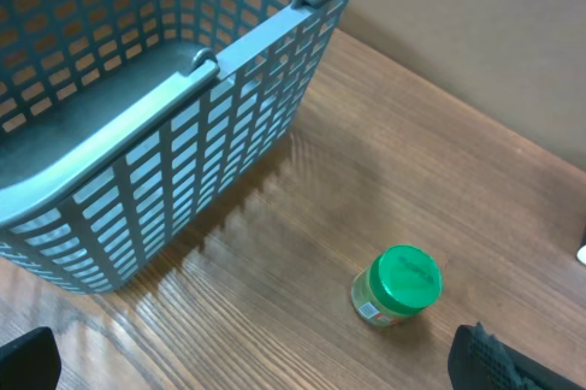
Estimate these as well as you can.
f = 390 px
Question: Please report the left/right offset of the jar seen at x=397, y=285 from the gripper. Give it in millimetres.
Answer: 136 millimeters to the right

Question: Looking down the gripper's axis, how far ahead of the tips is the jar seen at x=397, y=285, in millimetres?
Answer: 235 millimeters

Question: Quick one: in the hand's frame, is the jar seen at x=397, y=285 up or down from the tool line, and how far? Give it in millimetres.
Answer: 158 millimeters down

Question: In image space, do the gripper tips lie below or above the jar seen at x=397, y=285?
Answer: below

